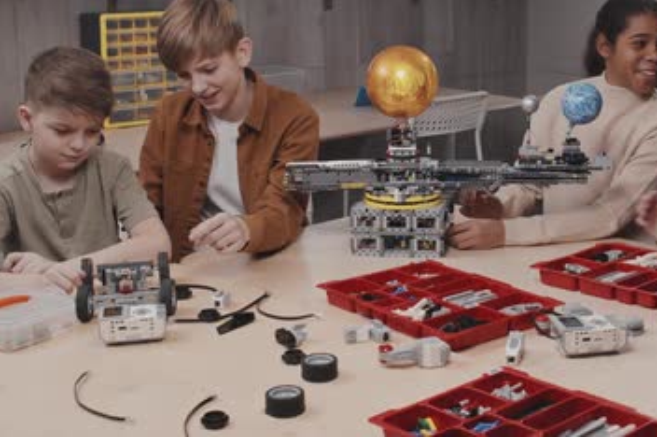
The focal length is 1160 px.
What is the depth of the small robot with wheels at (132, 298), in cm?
204.3
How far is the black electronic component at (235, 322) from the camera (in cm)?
204.3
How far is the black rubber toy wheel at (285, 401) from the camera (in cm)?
165.0
